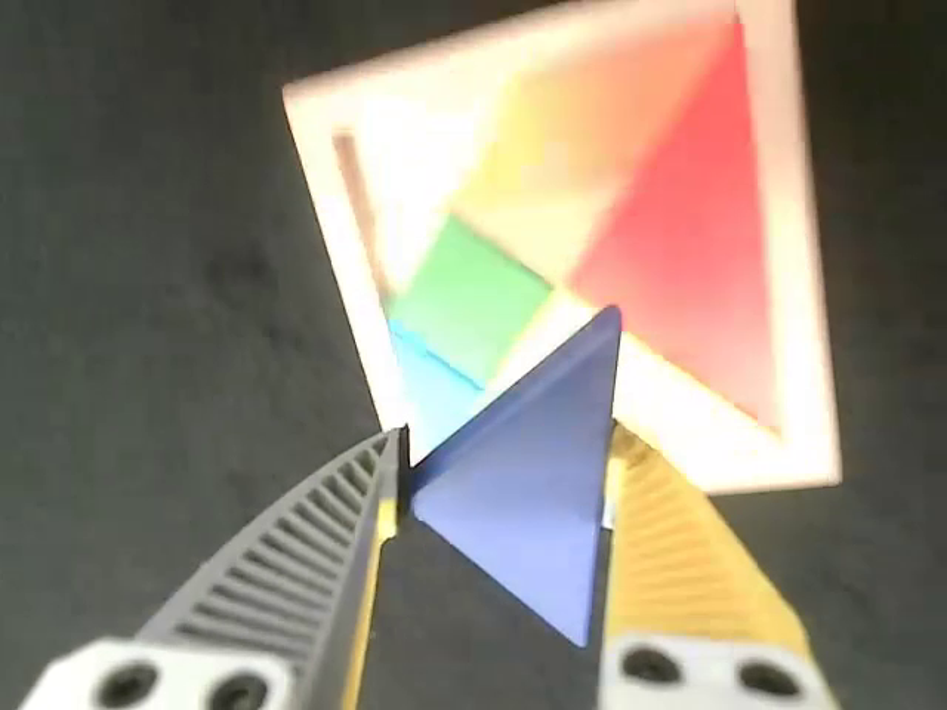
How far away from the viewer does the green square sit (inches)? No need to be exact.
Answer: 7 inches
With the gripper opened to 2.3 inches, will the green square fit between the fingers? Answer yes or no.
Answer: Yes
